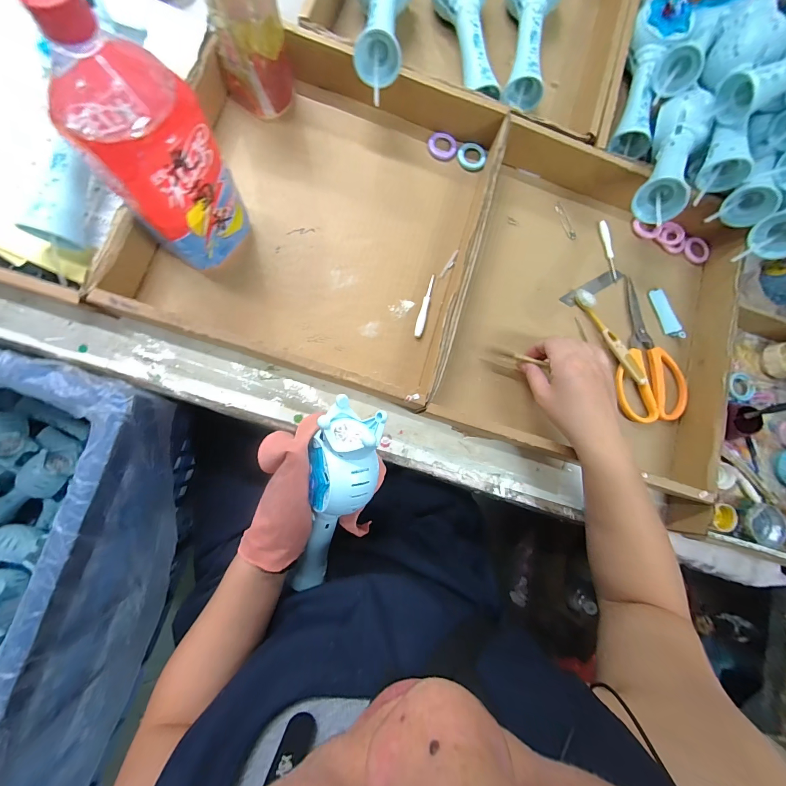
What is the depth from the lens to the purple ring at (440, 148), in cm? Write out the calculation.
Edges: (427, 147), (458, 147)
Actual size across the view ~ 4.1 cm
Size in the image = 458 - 427 = 31 px
Focal length ~ 330 px
Depth = focal length * actual size / size in the image = 330 * 4.1 / 31 = 43.6 cm
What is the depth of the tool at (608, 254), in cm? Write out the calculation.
Edges: (601, 220), (616, 281)
Actual size across the view ~ 8.5 cm
Size in the image = sqrt((616 - 601)**2 + (281 - 220)**2) = 63 px
Depth = focal length * actual size / size in the image = 330 * 8.5 / 63 = 44.5 cm
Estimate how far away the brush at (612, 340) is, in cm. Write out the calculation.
Edges: (576, 289), (647, 384)
Actual size across the view ~ 15.0 cm
Size in the image = sqrt((647 - 576)**2 + (384 - 289)**2) = 119 px
Depth = focal length * actual size / size in the image = 330 * 15.0 / 119 = 41.6 cm
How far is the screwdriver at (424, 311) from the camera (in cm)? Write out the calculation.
Edges: (431, 276), (417, 339)
Actual size across the view ~ 7.9 cm
Size in the image = sqrt((431 - 417)**2 + (339 - 276)**2) = 65 px
Depth = focal length * actual size / size in the image = 330 * 7.9 / 65 = 40.1 cm
